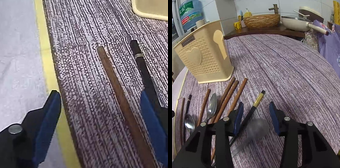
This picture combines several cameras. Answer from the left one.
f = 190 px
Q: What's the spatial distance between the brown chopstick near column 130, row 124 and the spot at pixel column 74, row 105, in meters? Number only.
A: 0.048
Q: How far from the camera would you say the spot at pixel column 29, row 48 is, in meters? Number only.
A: 0.181
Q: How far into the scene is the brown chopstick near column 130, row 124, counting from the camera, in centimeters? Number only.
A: 14.7
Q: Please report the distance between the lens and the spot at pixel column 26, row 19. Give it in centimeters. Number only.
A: 20.1
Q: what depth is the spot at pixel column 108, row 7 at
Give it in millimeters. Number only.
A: 220
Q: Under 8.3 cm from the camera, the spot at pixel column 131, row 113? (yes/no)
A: No.
